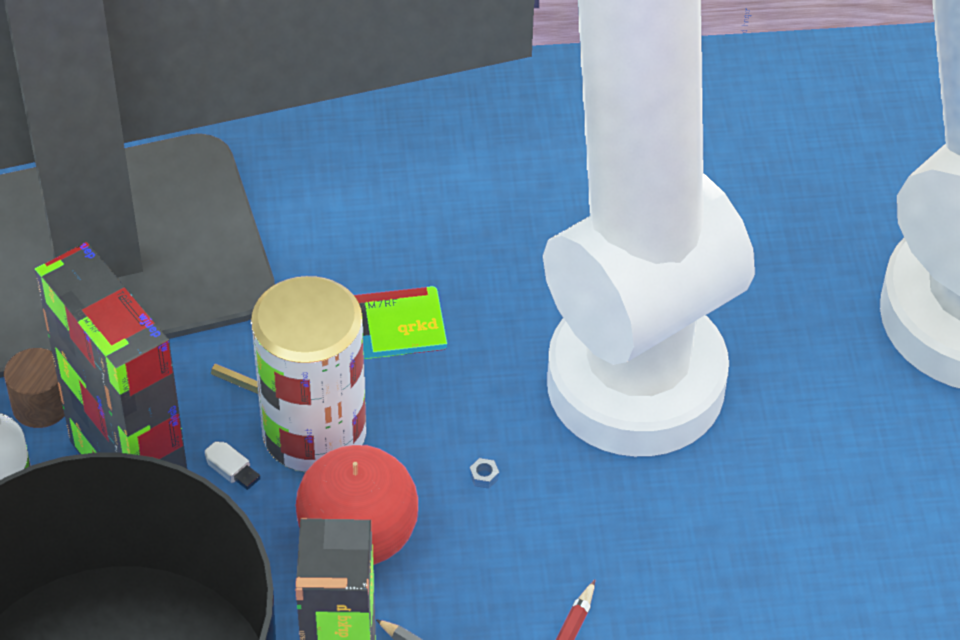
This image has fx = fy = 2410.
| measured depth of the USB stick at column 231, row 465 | 1.51 meters |
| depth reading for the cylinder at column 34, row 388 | 1.51 meters |
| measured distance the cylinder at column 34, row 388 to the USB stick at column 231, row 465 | 0.13 meters |
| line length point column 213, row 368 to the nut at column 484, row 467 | 0.19 meters |
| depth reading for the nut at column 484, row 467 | 1.52 meters |
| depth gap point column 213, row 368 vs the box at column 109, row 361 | 0.20 meters |
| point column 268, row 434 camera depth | 1.50 meters |
